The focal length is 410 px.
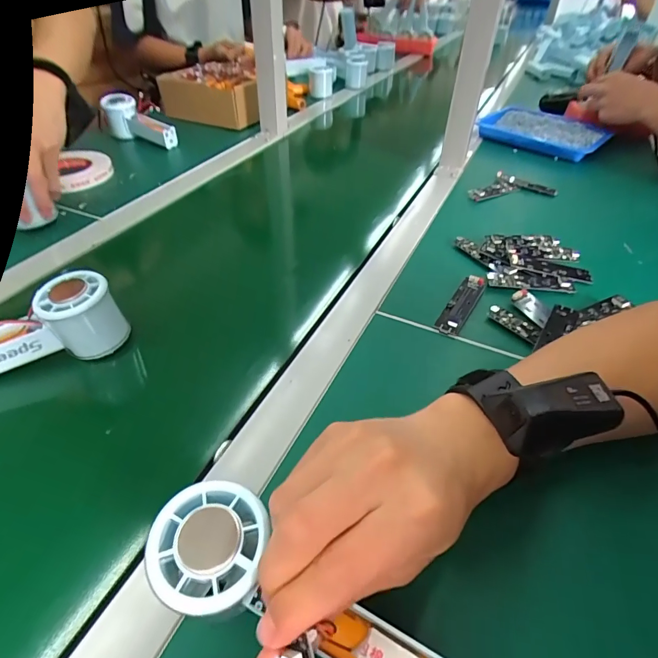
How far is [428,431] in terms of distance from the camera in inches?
8.94

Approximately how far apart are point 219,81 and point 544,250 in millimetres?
661

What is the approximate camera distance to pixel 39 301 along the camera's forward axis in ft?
1.096

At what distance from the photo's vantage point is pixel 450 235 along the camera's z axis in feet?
1.747

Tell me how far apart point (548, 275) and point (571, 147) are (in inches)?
17.05

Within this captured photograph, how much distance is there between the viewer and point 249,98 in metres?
0.791

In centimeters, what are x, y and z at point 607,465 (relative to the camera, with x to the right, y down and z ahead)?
(19.0, 9.3, 28.0)

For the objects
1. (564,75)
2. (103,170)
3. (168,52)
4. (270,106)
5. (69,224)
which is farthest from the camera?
(564,75)

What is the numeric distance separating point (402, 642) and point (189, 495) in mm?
124

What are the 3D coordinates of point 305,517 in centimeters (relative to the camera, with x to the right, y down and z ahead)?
(-0.9, 7.6, 16.6)

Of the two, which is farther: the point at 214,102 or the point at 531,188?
the point at 214,102

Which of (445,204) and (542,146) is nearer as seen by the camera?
(445,204)

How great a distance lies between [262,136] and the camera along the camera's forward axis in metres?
0.765

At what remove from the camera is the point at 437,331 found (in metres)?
0.395

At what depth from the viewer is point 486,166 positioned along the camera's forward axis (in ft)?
2.362

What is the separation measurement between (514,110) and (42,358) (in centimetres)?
95.6

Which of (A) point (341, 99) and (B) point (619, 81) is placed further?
(A) point (341, 99)

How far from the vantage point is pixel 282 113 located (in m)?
0.744

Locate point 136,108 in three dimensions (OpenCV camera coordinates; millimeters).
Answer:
(-338, -388, 721)

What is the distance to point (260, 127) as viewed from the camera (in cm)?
77.0

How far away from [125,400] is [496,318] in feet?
1.236

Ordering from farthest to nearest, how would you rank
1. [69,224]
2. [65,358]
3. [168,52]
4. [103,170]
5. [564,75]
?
[564,75], [168,52], [103,170], [69,224], [65,358]

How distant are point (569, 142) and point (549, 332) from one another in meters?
0.551
